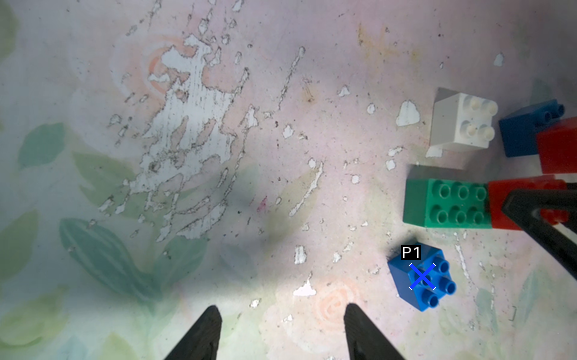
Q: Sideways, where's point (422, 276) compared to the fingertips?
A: 9.2 centimetres right.
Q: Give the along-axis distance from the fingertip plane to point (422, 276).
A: About 3.4 centimetres.
